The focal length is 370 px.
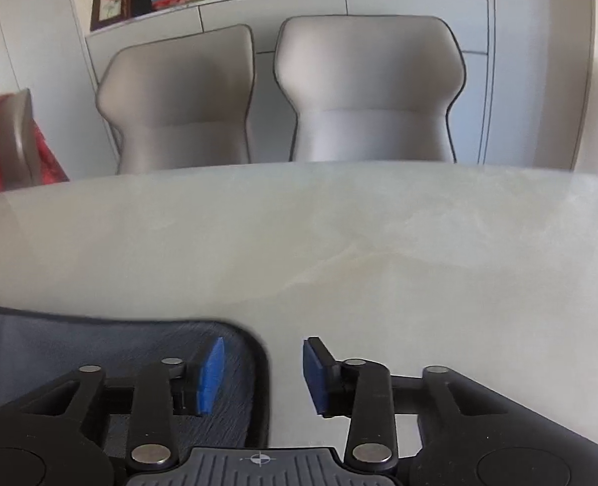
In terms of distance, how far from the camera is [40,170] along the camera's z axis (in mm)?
806

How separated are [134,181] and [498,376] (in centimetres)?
41.5

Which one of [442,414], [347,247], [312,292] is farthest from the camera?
[347,247]

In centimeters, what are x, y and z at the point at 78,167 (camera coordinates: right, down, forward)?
(-84.0, -30.2, 124.2)

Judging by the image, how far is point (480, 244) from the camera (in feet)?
0.902

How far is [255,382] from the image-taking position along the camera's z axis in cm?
18.8

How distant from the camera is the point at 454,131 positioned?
3.439 feet

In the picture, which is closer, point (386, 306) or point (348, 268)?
point (386, 306)

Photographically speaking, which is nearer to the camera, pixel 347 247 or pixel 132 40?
pixel 347 247

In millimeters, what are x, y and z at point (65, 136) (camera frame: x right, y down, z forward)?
(-862, -412, 1161)

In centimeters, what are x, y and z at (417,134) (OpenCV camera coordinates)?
(28.8, -26.1, 84.8)

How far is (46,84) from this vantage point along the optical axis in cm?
103.0

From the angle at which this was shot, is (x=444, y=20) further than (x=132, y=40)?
No

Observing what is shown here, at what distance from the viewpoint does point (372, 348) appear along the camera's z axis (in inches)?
8.27

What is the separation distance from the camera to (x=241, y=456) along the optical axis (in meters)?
0.055

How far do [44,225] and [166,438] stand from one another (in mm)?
409

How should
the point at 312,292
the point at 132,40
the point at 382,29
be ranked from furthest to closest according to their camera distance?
the point at 132,40 → the point at 382,29 → the point at 312,292

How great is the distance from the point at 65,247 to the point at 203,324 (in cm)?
20.0

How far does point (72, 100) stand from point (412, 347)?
1.341m

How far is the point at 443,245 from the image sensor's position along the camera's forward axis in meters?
0.277

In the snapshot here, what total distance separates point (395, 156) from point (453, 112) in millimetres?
324

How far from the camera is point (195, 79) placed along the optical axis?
0.831 meters

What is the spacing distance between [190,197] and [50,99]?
1.158 m
